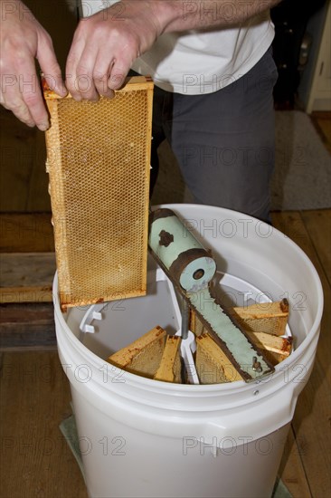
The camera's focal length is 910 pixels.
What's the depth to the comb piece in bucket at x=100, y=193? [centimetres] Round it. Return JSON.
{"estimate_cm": 174}
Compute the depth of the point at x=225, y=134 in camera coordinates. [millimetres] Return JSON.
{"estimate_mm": 2154}
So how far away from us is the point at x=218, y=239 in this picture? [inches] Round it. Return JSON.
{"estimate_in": 83}
